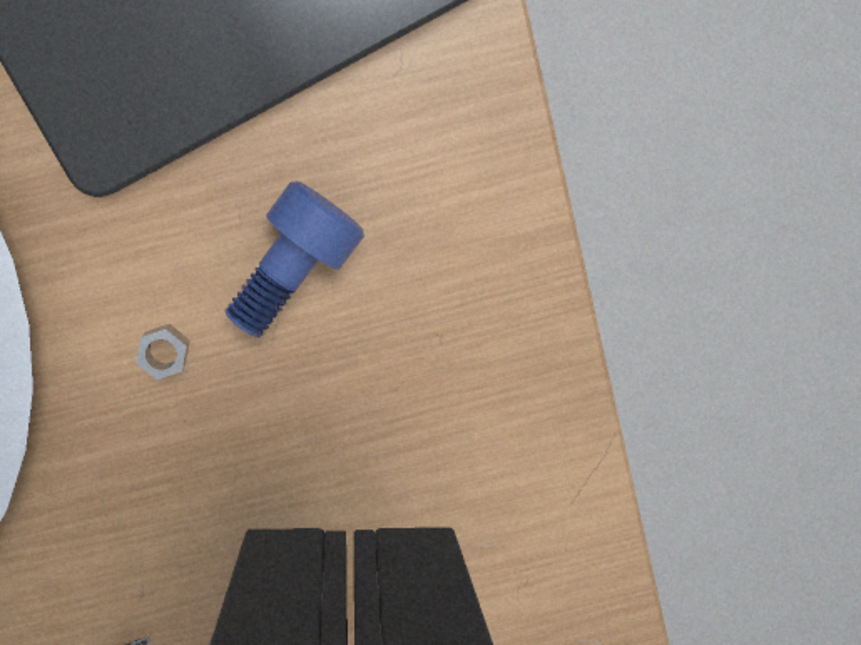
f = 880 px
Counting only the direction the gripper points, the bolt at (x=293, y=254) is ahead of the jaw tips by 187 millimetres.
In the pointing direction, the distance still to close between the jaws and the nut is 201 millimetres.
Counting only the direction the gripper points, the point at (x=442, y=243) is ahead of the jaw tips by 211 millimetres.
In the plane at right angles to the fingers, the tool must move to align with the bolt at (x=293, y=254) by 17 millimetres left and 1 millimetre up.
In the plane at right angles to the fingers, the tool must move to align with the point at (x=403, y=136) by 19 millimetres right and 37 millimetres up.
